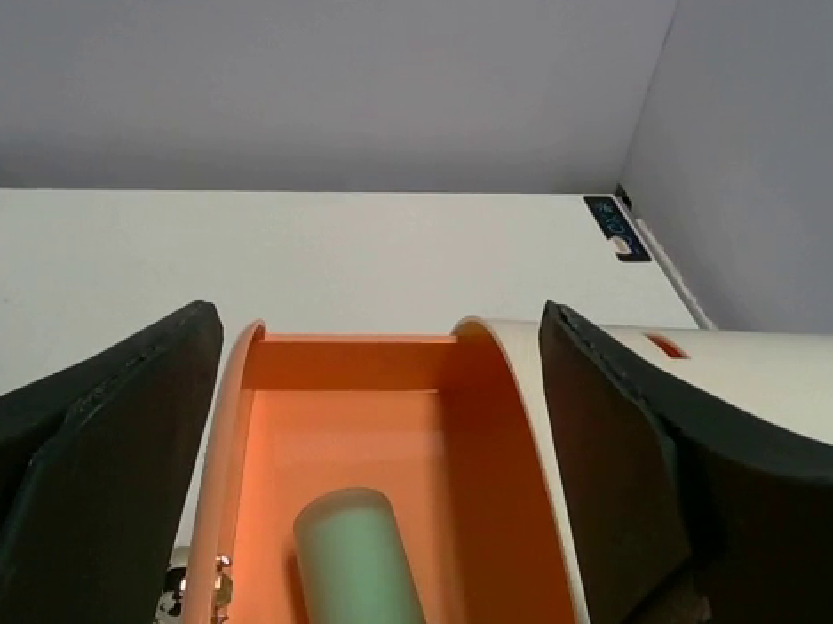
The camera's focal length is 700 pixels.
<question>how far is the mint-green bottle off the gripper centerline, left or right, in centimeters?</question>
<answer>I'd say 0.7 cm to the left.</answer>
